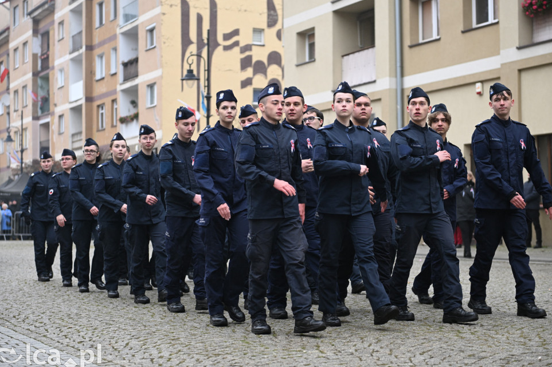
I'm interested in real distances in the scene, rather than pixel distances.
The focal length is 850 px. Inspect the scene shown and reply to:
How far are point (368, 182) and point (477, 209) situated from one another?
1.24m

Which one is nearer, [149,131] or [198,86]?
[149,131]

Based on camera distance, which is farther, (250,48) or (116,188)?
(250,48)

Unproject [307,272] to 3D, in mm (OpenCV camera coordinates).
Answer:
(335, 949, 9070)

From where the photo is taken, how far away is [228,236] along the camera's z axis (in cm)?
803

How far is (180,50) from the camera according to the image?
37688mm

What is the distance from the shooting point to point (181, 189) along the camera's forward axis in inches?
358

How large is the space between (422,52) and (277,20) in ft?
61.1

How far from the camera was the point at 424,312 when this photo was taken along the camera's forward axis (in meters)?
8.38

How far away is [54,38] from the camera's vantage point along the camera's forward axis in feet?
169

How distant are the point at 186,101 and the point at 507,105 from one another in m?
30.5

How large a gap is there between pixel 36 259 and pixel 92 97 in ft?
110

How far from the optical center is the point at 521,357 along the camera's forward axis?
19.6 feet

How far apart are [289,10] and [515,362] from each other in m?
23.8

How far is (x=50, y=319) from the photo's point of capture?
339 inches

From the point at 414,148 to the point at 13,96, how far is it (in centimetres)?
5613

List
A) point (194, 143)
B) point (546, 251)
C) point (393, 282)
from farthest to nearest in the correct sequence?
point (546, 251), point (194, 143), point (393, 282)

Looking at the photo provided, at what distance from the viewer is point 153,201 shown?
32.1 ft

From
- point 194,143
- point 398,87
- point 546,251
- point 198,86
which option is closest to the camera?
point 194,143

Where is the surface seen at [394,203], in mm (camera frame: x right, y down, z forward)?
(1288, 219, 9321)

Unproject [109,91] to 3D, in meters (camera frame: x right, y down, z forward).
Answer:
(-8.49, -4.70, 43.50)

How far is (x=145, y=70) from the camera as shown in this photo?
127ft

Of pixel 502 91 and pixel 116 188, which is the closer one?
pixel 502 91
